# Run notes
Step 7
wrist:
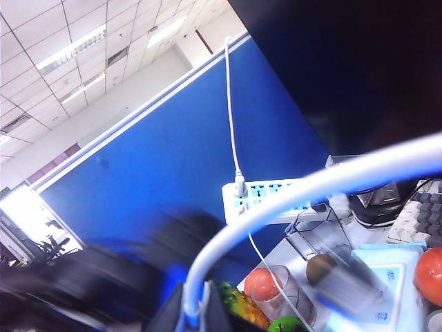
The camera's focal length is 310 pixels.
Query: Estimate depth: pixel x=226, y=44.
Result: I'd say 72.6 centimetres.
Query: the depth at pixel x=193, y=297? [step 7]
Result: Maybe 8.6 centimetres.
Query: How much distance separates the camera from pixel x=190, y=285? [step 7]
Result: Around 8.6 centimetres.
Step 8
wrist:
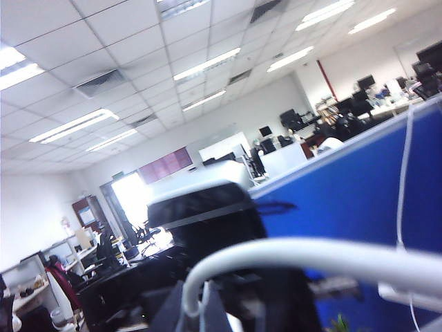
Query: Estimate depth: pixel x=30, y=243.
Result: It's roughly 493.7 centimetres from the lens.
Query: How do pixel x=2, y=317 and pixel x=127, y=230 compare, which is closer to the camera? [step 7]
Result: Pixel x=2, y=317 is the nearer one.
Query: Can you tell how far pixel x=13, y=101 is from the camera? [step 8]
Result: Close to 318.9 centimetres.
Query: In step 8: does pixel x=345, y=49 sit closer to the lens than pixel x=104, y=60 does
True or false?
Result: False.
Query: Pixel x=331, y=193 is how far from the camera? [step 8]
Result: Its depth is about 71.5 centimetres.
